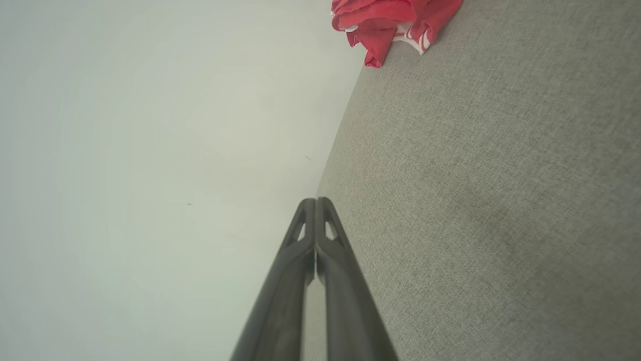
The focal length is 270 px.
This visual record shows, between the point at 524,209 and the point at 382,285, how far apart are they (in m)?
0.125

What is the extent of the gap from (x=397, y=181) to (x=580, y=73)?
14.1 centimetres

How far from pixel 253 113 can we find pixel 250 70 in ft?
0.276

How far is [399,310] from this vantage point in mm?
190

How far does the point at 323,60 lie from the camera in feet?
1.858

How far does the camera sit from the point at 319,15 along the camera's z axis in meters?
0.535

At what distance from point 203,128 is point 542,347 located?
617 mm

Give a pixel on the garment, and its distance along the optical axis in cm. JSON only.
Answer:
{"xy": [397, 14], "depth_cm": 26.0}

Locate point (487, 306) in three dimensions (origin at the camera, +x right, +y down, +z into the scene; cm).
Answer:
(8.8, 6.6, 13.3)

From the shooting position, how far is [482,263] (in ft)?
0.465

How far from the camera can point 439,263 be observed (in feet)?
0.554

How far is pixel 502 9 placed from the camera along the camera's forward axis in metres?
0.178

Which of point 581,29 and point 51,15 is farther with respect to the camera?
point 51,15

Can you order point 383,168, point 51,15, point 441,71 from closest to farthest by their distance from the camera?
1. point 441,71
2. point 383,168
3. point 51,15

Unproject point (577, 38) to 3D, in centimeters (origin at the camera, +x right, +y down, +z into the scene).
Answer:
(12.7, -7.1, 12.8)

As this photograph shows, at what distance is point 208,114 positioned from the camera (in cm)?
57.5

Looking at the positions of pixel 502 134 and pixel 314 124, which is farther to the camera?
pixel 314 124

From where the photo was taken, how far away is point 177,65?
0.539 metres
